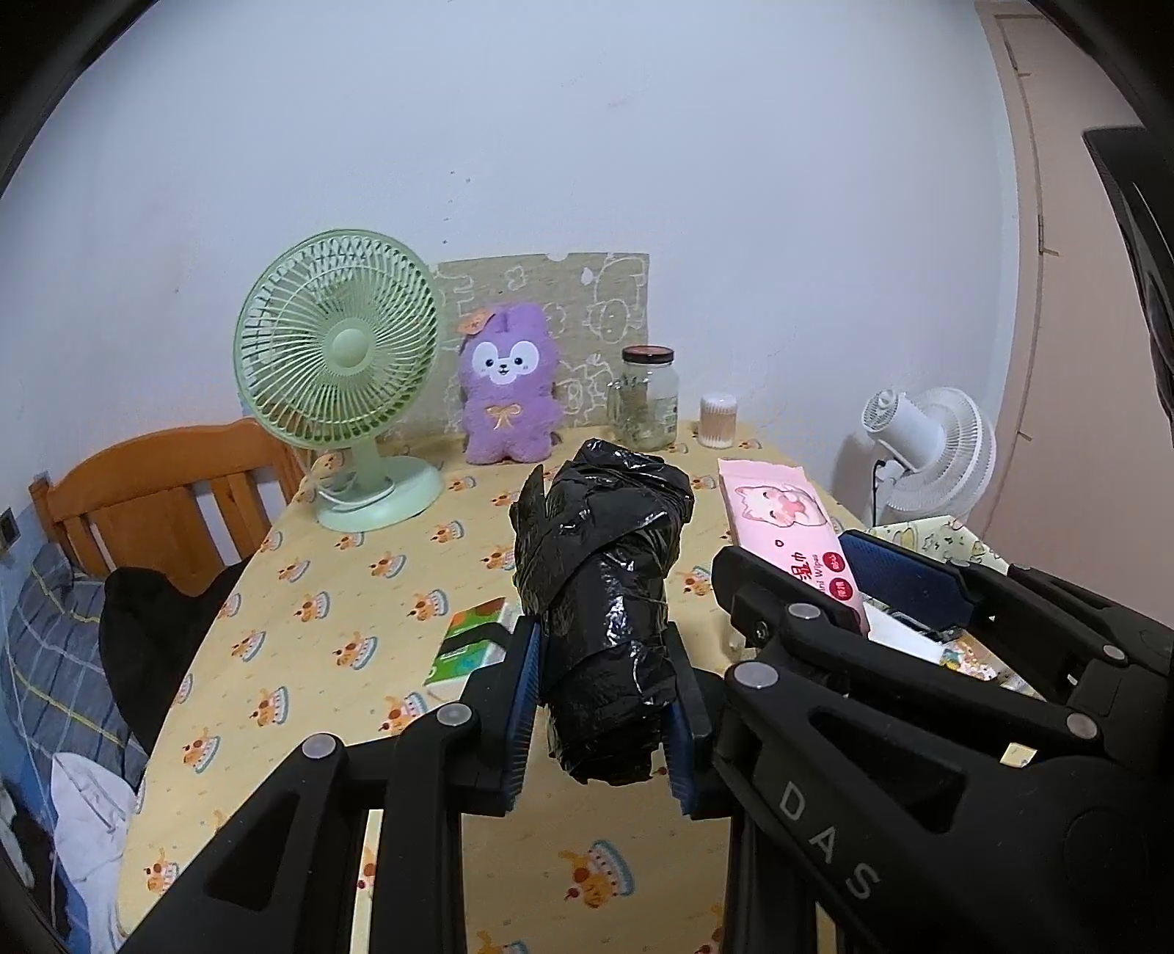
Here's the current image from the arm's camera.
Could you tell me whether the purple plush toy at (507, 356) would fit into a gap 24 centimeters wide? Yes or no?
Yes.

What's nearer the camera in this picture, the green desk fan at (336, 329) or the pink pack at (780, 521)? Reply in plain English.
I'd say the pink pack.

